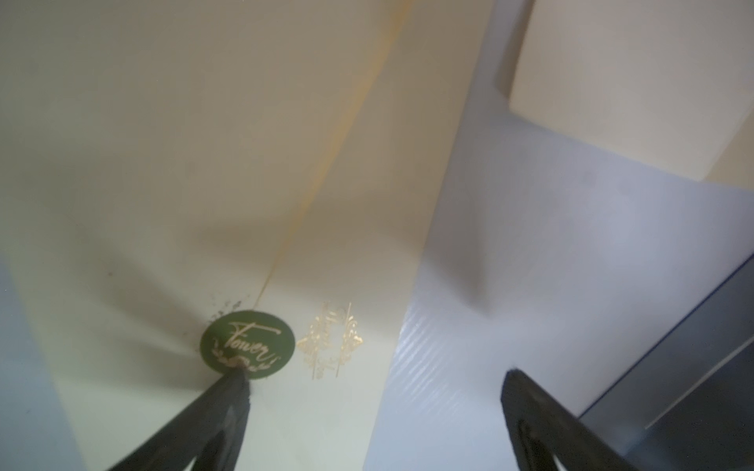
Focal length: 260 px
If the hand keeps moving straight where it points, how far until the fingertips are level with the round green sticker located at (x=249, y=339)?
Approximately 0.5 cm.
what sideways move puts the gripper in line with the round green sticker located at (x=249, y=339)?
Looks like 4.5 cm left.
